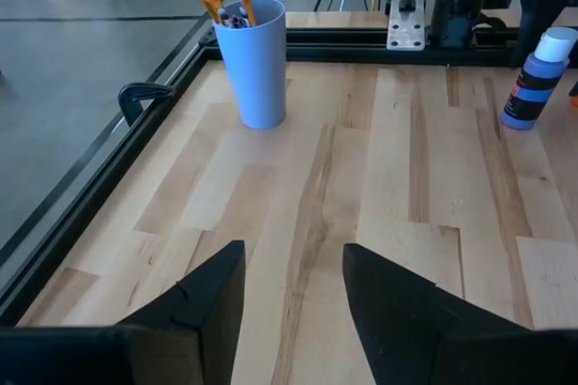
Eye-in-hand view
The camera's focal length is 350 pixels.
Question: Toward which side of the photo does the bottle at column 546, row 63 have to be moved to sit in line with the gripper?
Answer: left

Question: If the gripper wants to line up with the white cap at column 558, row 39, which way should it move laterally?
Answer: right

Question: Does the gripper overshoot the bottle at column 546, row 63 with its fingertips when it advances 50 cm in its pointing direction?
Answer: yep

